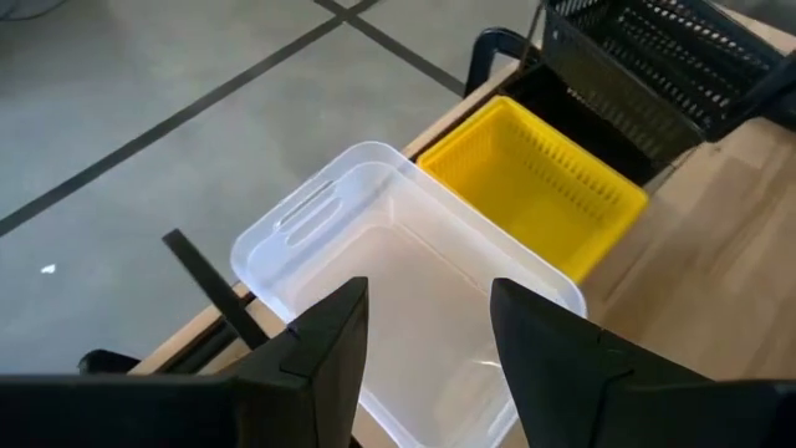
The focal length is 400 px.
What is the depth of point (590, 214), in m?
0.392
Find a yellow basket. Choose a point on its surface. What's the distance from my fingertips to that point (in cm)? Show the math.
Where the fingertips would meet: at (438, 298), depth ~ 11.0 cm
Yellow basket: at (526, 176), depth ~ 41.6 cm
Forward = object depth - fingertip depth = 41.6 - 11.0 = 30.6 cm
Right of the fingertips ~ 12.0 cm
Down from the fingertips ~ -7.2 cm
Distance = sqrt(forward**2 + right**2 + down**2) = sqrt(30.6**2 + 12.0**2 + (-7.2)**2) = 33.6 cm
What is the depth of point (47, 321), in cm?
132.1
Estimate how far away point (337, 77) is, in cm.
182.1
